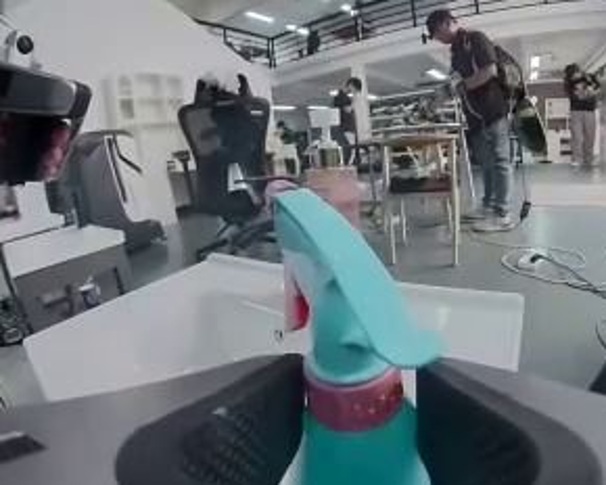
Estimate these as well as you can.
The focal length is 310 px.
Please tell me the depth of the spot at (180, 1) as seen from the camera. Roughly 7.14 metres.
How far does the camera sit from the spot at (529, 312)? Roughly 1.09 metres.
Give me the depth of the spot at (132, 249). Roughly 2.94 metres.
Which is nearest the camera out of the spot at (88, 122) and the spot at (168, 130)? The spot at (88, 122).
